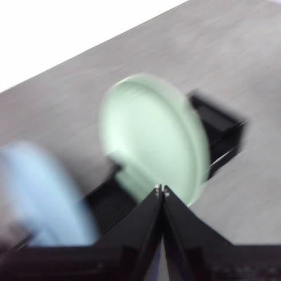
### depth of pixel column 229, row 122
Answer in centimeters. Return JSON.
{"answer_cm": 42.5}

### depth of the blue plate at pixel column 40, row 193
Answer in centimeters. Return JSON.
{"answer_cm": 33.2}

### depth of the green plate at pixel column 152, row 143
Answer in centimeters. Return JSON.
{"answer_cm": 40.1}

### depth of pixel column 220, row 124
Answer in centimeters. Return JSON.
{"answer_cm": 43.4}

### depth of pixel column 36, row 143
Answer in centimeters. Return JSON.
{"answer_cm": 55.9}

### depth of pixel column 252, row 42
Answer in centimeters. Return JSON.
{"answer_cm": 67.2}

